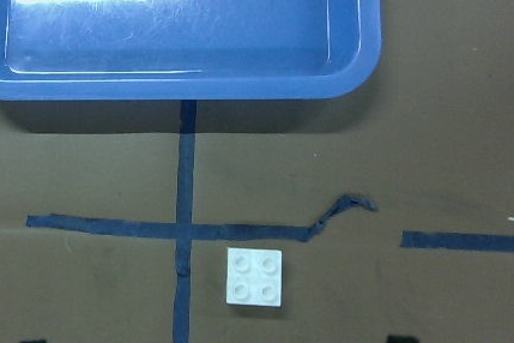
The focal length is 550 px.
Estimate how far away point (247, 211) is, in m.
0.351
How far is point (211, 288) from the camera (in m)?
0.345
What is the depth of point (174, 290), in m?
0.346
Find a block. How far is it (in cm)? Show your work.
Location: (254, 276)
Opposite edges: (254, 250), (254, 305)
Size in the image = 305 - 250 = 55 px
True size ≈ 3.2 cm
Distance = focal length · true size / size in the image = 550 · 3.2 / 55 = 32.0 cm
